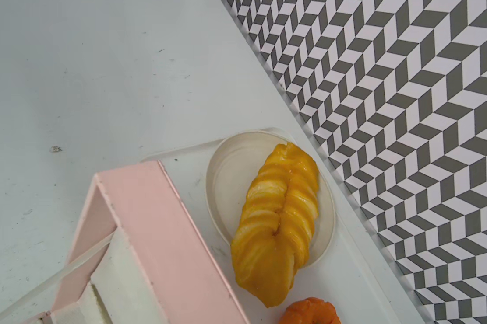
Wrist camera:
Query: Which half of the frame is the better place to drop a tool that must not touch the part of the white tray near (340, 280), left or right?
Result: Left
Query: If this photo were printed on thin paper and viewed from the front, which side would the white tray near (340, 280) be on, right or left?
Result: Right
